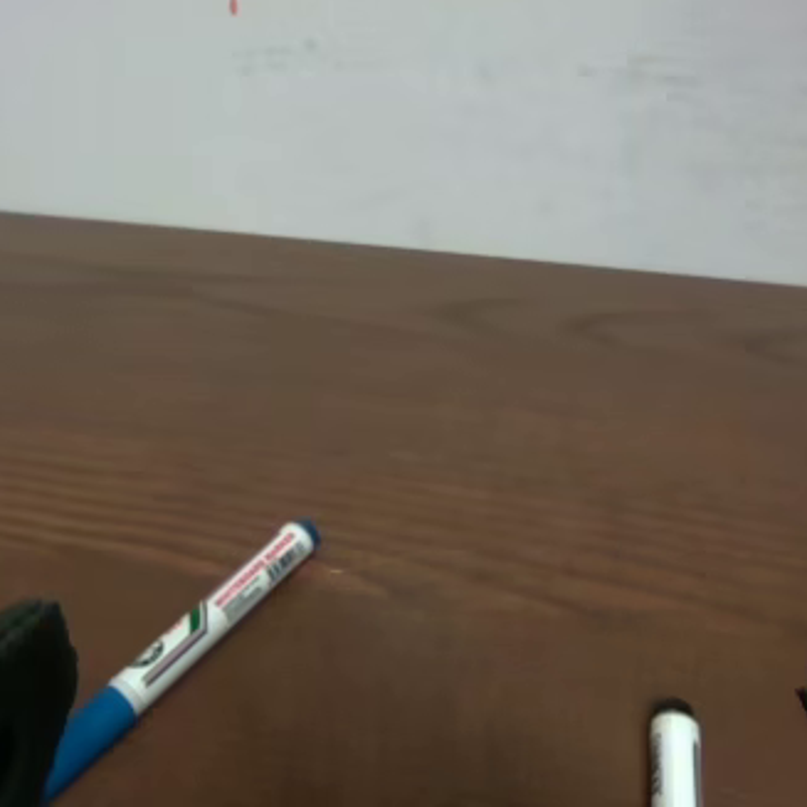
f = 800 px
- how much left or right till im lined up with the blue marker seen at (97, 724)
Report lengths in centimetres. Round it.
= left by 11
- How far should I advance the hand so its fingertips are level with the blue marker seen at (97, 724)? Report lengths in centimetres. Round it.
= 11
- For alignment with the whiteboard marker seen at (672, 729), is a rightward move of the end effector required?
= Yep.
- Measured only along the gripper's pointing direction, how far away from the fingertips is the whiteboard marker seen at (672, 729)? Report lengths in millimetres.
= 110
